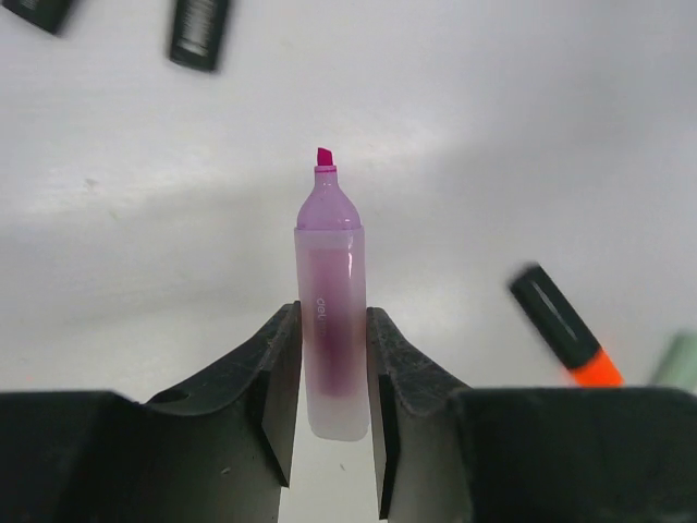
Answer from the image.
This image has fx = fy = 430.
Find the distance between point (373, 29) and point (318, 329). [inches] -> 6.6
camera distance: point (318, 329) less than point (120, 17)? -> yes
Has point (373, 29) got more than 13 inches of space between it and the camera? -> no
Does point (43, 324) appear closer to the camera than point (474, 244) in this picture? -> yes
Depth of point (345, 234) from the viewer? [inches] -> 5.1
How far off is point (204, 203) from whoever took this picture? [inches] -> 8.6
